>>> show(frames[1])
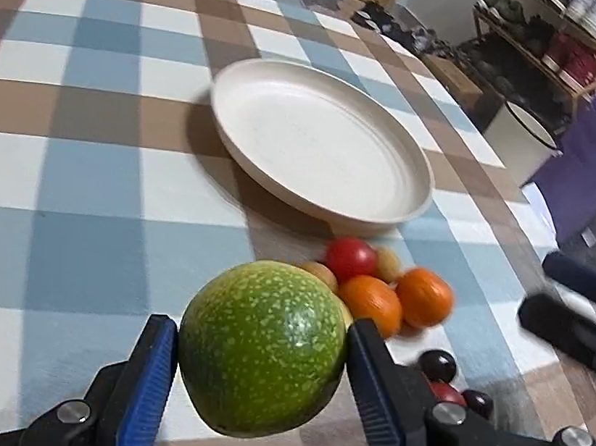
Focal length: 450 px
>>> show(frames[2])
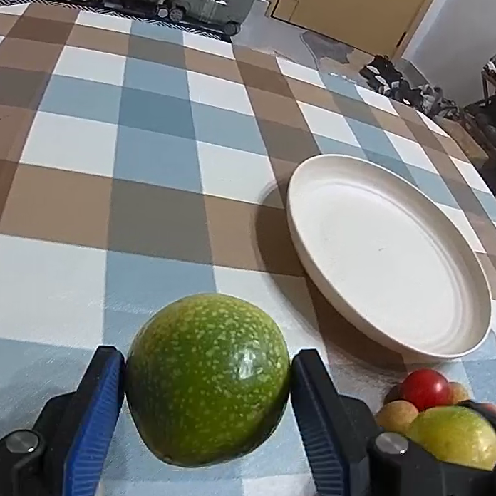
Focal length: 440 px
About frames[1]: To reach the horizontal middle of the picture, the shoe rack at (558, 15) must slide left.
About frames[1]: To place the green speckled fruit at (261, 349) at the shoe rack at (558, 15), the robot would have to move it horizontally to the right in the image.
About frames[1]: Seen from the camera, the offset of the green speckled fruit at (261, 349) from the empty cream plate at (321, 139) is 52 millimetres to the left, 95 millimetres down and 281 millimetres back.
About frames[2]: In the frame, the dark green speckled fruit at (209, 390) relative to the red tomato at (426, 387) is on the left.
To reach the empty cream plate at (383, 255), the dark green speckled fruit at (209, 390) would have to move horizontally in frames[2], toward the right.
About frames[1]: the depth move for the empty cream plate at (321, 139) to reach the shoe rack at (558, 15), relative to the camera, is farther
